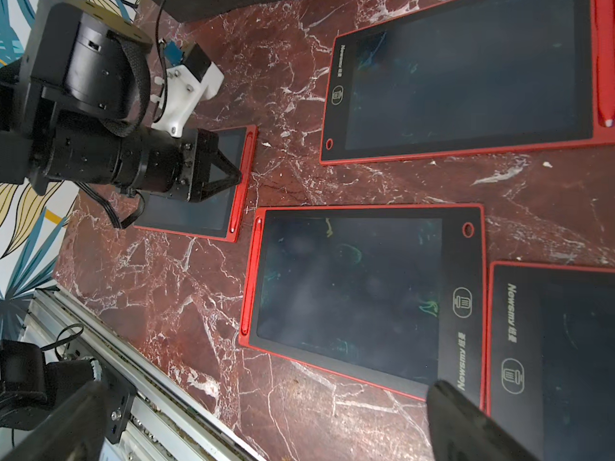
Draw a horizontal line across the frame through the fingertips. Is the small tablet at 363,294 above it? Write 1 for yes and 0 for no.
1.
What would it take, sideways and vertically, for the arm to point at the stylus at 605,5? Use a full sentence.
To face the stylus head-on, the hand should translate 9.6 inches to the right and 4.3 inches up.
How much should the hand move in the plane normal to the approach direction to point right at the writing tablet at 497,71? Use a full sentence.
Aligning the claw with the writing tablet at 497,71 in the tool frame takes 7.4 inches to the right and 2.7 inches up.
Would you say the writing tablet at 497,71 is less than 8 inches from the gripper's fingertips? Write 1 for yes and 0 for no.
0
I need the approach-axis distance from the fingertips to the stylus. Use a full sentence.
In the pointing direction, the distance still to close between the jaws and the stylus is 8.3 inches.
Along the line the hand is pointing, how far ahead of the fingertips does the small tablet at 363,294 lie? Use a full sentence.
Along the tool axis, the small tablet at 363,294 sits beyond the tool tip by 6.5 inches.
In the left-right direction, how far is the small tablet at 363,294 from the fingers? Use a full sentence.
In the left-right direction, the small tablet at 363,294 is displaced from the claw by 3.4 inches to the right.
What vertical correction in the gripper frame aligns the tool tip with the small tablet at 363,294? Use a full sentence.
In the gripper's own frame, the vertical correction needed to align with the small tablet at 363,294 is 4.0 inches down.
